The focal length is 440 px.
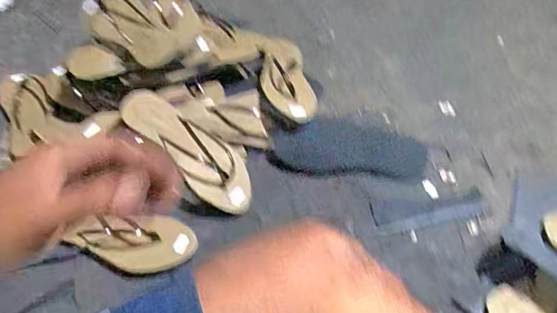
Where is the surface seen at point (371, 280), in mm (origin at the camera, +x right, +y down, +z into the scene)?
(68, 90, 324)

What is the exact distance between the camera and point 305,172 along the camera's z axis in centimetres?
72.9

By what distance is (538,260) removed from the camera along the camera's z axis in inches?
22.65

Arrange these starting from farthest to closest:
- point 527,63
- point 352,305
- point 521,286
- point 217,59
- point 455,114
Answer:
point 527,63 → point 455,114 → point 217,59 → point 521,286 → point 352,305

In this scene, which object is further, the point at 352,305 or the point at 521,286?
the point at 521,286

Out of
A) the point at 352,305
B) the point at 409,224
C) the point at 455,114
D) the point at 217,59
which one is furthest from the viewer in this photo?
the point at 455,114

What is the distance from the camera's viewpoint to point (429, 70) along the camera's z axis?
108.1cm

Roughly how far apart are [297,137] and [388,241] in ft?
0.72

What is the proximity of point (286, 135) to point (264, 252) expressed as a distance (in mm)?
425

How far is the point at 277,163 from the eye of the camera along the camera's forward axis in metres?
0.74

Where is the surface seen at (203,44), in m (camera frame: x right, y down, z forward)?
(-0.127, -0.189, 0.753)

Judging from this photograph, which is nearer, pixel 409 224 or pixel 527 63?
pixel 409 224

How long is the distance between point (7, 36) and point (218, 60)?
1.857ft

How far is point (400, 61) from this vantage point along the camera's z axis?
1.11m

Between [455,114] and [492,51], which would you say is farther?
[492,51]

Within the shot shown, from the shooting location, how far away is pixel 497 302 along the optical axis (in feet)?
1.90

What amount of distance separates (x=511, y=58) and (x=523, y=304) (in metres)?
0.66

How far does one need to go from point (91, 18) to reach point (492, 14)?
92.2cm

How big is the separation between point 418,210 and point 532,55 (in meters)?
0.60

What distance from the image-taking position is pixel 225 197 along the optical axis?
0.68 m

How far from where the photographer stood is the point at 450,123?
0.82 m

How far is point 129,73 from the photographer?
0.72m

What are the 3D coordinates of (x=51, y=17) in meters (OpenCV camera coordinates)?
(-0.528, -0.324, 1.033)
